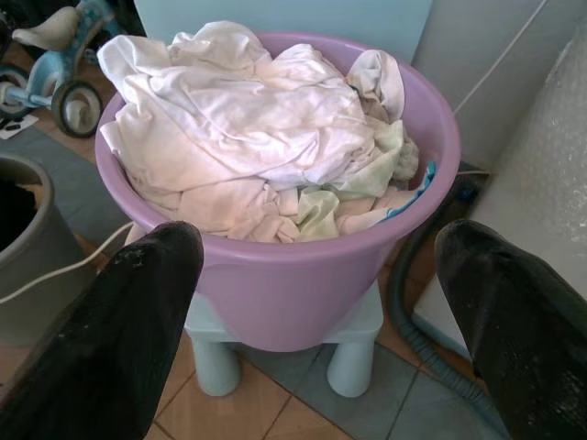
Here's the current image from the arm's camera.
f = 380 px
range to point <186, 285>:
9 centimeters.
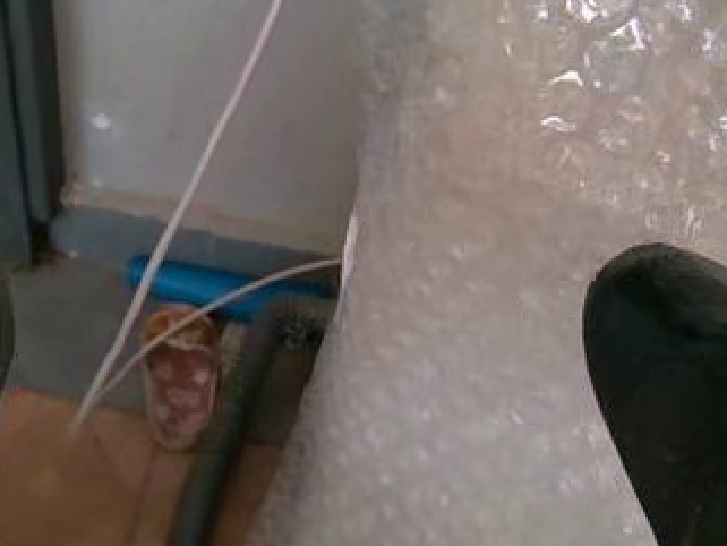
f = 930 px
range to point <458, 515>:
25 centimeters.
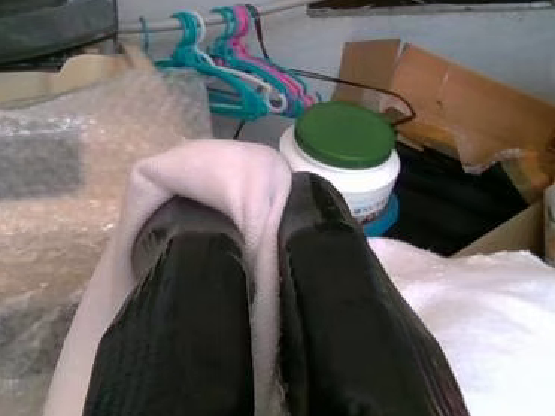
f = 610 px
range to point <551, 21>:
114 centimeters.
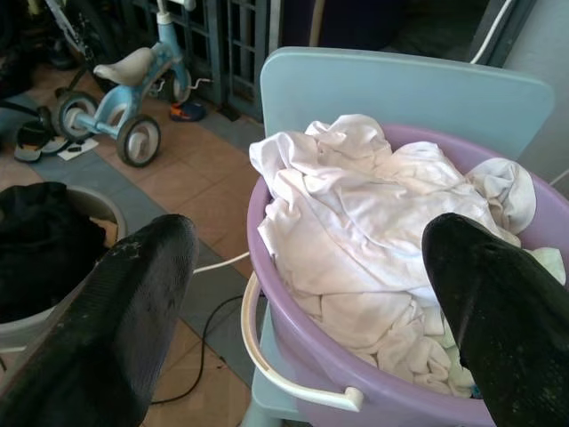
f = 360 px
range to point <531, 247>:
39 centimeters.
